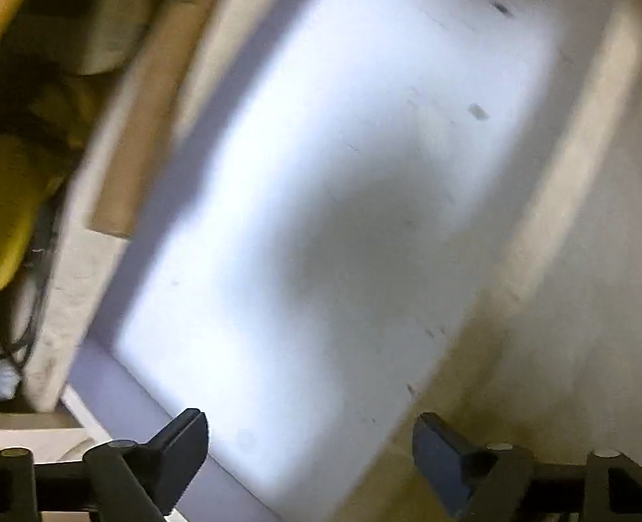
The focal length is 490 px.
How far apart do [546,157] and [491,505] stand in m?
0.229

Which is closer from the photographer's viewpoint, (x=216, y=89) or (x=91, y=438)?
(x=91, y=438)

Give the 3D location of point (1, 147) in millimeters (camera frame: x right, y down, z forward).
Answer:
(-183, -70, 236)

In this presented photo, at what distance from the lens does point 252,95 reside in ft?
1.132

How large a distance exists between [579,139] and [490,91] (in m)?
0.106

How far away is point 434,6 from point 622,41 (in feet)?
0.499

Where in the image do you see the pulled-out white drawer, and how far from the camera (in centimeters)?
(346,207), 29.7 centimeters

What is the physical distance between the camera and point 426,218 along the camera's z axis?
27.6 cm

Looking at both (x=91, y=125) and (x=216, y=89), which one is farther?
(x=216, y=89)

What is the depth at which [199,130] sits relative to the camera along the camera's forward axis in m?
0.360

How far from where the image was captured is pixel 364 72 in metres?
0.310

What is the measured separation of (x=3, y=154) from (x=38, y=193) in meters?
0.033

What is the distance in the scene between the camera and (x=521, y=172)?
259 mm

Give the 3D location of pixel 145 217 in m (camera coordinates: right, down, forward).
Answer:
(-0.137, -0.036, 0.367)

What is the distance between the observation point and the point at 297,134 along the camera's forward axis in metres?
0.322

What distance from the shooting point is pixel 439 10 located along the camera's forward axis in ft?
0.972

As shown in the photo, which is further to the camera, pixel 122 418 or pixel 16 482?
pixel 122 418

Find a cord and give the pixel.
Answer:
(45,251)

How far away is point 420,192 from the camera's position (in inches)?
11.03
